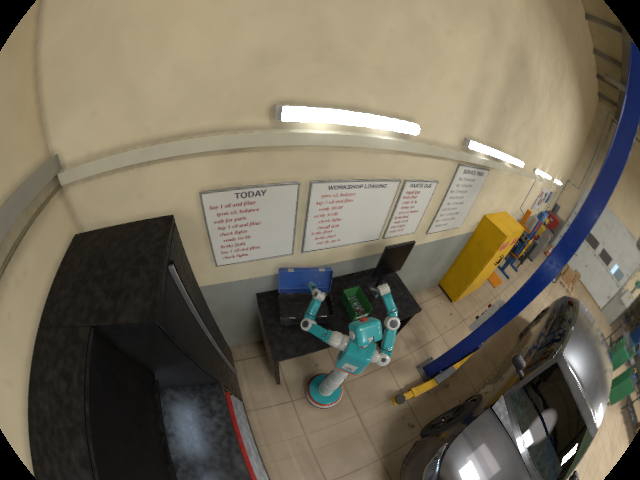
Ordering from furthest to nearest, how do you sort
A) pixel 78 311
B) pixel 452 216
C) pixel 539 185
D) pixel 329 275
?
pixel 539 185
pixel 452 216
pixel 329 275
pixel 78 311

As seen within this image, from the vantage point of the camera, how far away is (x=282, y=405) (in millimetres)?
1856

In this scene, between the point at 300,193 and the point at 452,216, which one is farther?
the point at 452,216

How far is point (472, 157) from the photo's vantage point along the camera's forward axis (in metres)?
1.514

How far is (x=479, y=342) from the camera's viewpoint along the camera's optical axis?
155.5 cm

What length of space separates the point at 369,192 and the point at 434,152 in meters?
0.561

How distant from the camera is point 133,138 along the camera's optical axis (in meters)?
0.690

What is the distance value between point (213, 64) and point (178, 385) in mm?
1783

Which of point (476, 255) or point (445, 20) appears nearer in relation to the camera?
point (445, 20)

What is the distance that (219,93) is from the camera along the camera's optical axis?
748 mm

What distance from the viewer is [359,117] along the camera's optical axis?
96.3 cm

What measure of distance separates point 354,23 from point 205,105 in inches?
30.95

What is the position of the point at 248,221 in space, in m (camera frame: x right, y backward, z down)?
(-0.414, -1.249, -0.107)

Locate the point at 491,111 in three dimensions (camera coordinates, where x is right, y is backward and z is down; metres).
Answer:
(1.476, -1.300, -1.106)

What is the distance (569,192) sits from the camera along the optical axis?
176.67 inches

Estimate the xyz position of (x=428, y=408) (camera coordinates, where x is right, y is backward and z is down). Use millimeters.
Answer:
(1283, -1901, 1993)

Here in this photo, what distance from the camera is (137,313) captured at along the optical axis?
1.836 ft

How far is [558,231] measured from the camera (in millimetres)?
5149

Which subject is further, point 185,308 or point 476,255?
point 476,255

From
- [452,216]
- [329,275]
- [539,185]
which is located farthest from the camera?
[539,185]

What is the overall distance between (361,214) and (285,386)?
75.83 inches

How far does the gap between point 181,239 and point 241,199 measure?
456 mm

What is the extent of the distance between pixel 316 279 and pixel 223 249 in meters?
0.736
